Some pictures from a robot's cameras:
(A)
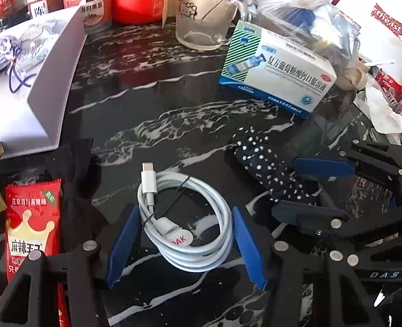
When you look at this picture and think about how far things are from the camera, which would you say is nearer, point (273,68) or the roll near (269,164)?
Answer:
The roll near (269,164) is the nearer one.
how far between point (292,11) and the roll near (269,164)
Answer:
Around 219 millimetres.
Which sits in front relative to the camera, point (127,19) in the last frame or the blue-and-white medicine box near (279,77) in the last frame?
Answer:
The blue-and-white medicine box near (279,77) in the last frame, it seems.
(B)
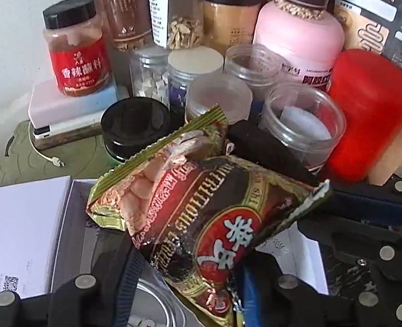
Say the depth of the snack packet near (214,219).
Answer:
I'd estimate 87 millimetres.
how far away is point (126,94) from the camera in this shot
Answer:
I'd estimate 406 millimetres.
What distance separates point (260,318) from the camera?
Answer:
Roughly 67 millimetres.
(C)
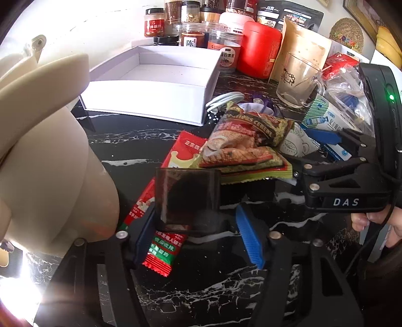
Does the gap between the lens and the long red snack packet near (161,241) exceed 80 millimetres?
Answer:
Yes
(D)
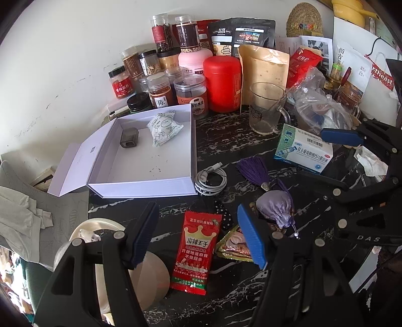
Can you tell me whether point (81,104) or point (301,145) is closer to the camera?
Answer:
Point (301,145) is the nearer one.
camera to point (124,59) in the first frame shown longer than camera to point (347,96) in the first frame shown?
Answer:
No
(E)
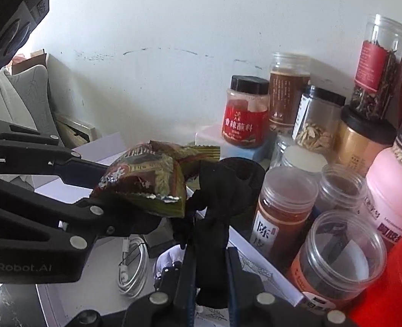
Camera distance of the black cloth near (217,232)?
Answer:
It's about 127 millimetres away.
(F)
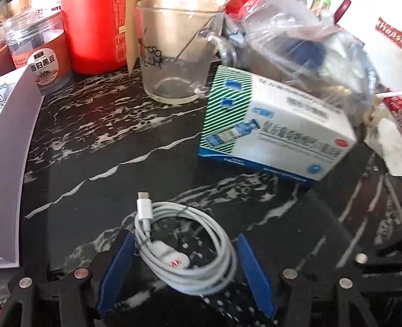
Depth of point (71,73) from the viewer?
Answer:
Close to 267 millimetres.
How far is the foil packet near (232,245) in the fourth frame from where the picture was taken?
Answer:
Approximately 220 millimetres.
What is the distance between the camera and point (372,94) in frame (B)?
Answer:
It's about 251 millimetres away.
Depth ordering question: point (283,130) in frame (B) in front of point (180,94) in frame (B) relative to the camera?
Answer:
Yes
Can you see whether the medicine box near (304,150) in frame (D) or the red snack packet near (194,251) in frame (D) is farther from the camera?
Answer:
Looks like the medicine box.
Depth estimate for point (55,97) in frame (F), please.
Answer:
The depth is 242 millimetres.
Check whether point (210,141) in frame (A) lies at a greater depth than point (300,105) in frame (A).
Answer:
No
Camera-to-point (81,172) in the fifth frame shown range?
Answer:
The depth is 158 millimetres.
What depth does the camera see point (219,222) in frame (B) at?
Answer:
Close to 87 millimetres.
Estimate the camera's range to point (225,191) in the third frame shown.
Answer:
Roughly 180 millimetres.
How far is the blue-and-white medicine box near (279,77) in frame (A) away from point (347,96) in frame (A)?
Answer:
The distance is about 275 millimetres.
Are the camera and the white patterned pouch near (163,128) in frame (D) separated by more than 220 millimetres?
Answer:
Yes
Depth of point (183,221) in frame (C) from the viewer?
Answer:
It's roughly 101 millimetres from the lens.
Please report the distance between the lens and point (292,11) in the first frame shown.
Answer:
Somewhere near 191 millimetres.
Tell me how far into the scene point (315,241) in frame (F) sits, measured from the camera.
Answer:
The camera is 171 millimetres from point (315,241) in frame (F).
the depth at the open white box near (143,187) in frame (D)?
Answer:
300 millimetres.
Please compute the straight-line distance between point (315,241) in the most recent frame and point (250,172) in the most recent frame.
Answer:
I'd say 100 millimetres.
